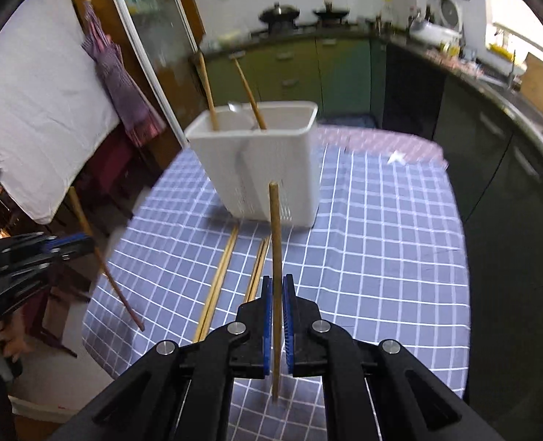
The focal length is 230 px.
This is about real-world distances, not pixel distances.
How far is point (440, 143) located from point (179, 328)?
1.121 metres

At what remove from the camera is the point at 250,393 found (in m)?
0.197

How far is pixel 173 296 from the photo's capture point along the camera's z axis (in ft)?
0.949

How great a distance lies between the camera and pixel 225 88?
4.898ft

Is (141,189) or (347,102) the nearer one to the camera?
(347,102)

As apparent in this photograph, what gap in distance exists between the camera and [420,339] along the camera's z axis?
0.190m

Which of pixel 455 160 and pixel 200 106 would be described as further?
pixel 200 106

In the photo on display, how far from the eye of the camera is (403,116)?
3.519 ft

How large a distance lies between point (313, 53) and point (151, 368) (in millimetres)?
1744

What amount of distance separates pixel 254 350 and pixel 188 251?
28.8 cm

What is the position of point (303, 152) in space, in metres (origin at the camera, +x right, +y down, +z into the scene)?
(0.030, -0.064, 0.205)

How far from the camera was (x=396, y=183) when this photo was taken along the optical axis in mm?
330

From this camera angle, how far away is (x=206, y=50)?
1364mm

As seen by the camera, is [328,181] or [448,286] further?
[328,181]

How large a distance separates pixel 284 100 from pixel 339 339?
1818 mm

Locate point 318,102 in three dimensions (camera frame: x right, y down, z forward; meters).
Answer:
(0.367, -0.939, 1.597)

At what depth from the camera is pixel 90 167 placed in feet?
3.120
